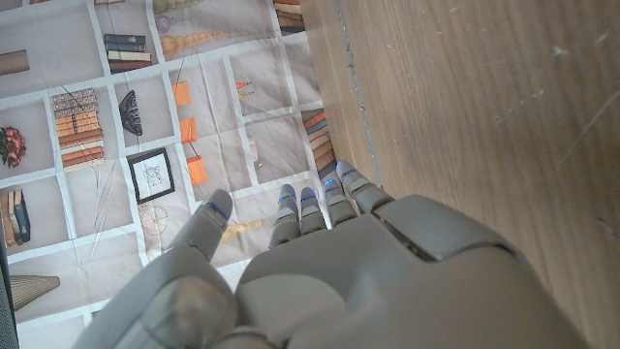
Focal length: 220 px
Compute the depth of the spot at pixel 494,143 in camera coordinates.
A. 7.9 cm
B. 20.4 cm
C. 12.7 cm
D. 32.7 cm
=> C
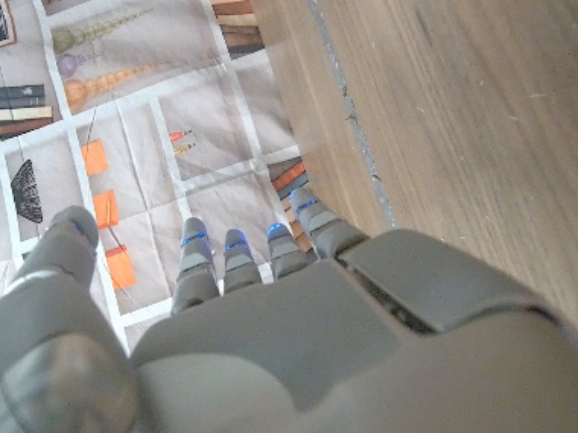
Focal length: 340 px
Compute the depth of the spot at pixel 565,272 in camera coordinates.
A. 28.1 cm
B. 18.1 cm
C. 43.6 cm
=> B
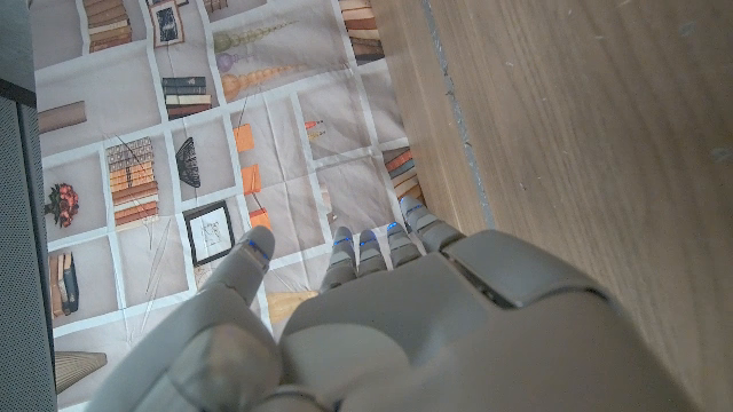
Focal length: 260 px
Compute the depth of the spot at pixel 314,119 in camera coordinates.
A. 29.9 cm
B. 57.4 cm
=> B
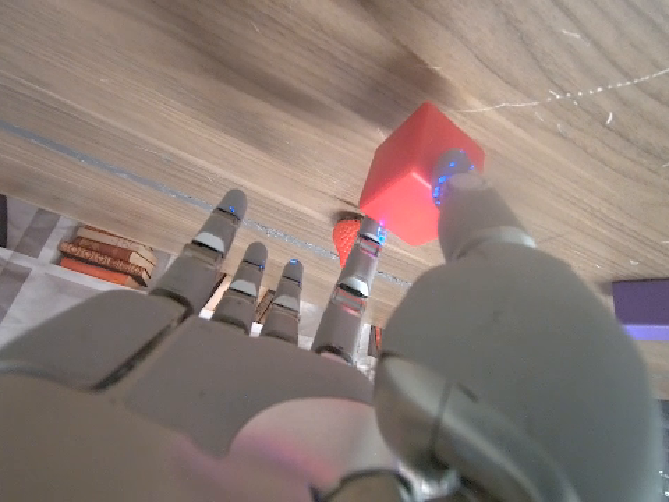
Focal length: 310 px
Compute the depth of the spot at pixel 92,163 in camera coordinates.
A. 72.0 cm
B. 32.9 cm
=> B
